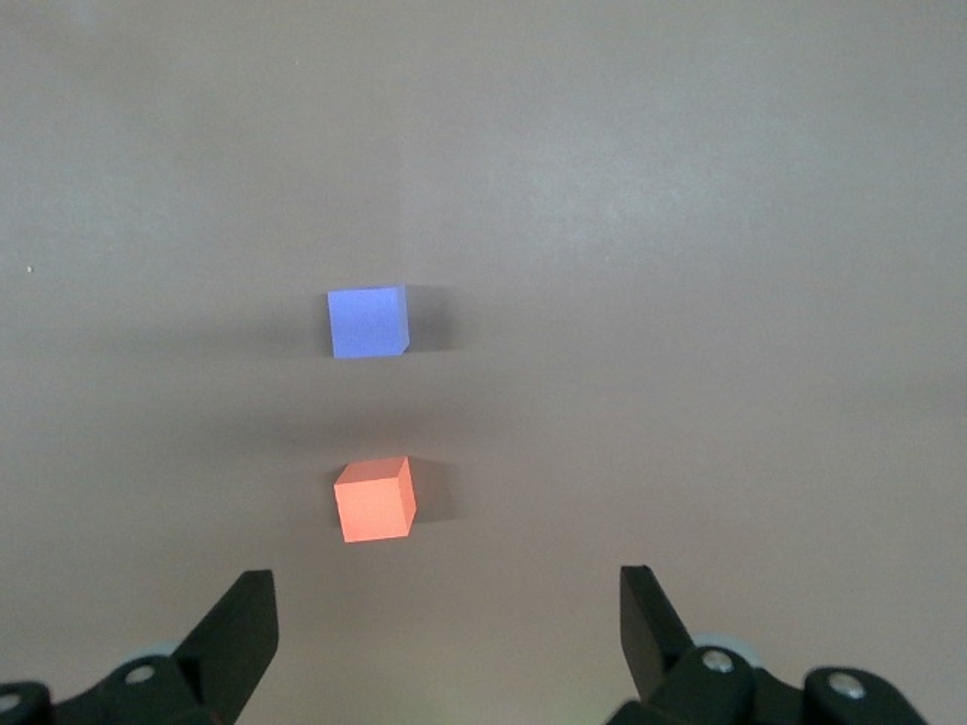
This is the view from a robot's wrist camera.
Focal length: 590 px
Q: Quick check: how far is the orange block at (373, 490) from the blue block at (367, 317)? Measure in cm. Answer in a sentence.
A: The blue block at (367, 317) lies at a distance from the orange block at (373, 490) of about 16.3 cm.
Q: How much is the width of the blue block at (367, 317)? Measure in cm. Answer in a sentence.
A: Edge to edge, the blue block at (367, 317) spans 6.6 cm.
Q: the depth at the orange block at (373, 490)? Measure in cm. Answer in a sentence.
A: Seen from the camera, the orange block at (373, 490) lies at a depth of 54.9 cm.
